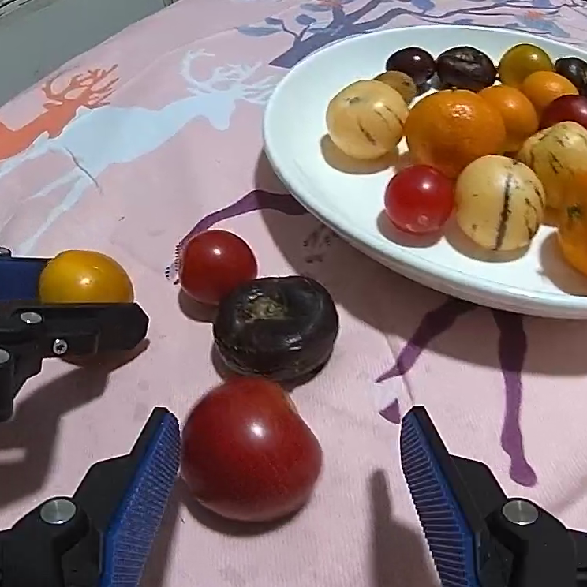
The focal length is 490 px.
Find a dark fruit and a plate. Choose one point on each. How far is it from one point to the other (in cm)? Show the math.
Dark fruit: pixel (273, 324), depth ≈ 15.6 cm
Plate: pixel (299, 100), depth ≈ 25.6 cm
Difference across the image ≈ 11.8 cm
Depth difference = 25.6 - 15.6 = 10.0 cm
Distance = √(difference across the image² + depth difference²) = √(11.8² + 10.0²) = 15.5 cm
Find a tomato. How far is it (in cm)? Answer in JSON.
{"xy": [251, 460], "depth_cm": 11.8}
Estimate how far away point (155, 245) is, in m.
0.223
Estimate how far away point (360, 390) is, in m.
0.165
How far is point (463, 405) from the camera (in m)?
0.156
